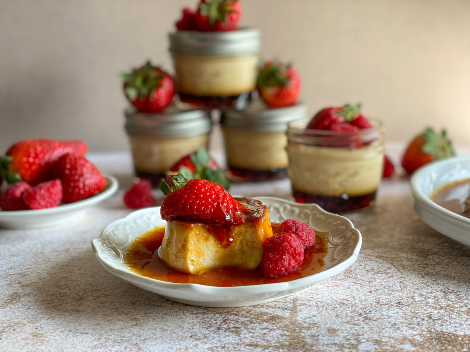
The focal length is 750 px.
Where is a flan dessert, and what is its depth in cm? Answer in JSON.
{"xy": [217, 242], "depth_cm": 43.5}
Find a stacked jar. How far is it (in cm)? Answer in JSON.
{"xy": [165, 139], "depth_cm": 63.2}
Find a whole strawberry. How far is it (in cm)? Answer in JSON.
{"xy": [198, 202], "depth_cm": 42.3}
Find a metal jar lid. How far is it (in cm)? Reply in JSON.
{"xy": [215, 42], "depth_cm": 61.8}
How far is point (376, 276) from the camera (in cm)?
46.1
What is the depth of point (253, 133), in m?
0.644
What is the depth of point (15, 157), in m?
0.556
